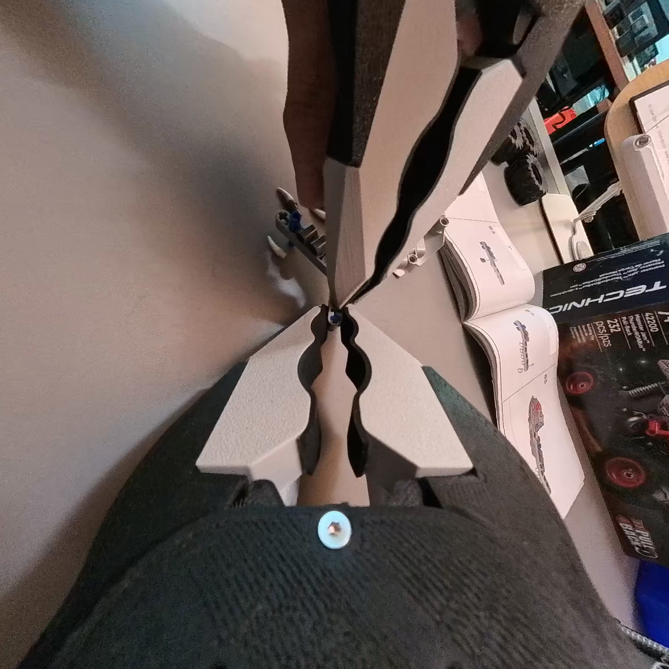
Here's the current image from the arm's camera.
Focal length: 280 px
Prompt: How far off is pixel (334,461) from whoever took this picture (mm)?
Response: 141 mm

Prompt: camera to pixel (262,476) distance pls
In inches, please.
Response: 2.5 in

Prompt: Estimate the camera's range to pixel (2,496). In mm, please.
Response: 81 mm

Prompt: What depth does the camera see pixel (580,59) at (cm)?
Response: 123.1 cm

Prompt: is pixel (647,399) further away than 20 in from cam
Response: no

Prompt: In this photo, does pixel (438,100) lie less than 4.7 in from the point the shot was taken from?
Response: yes

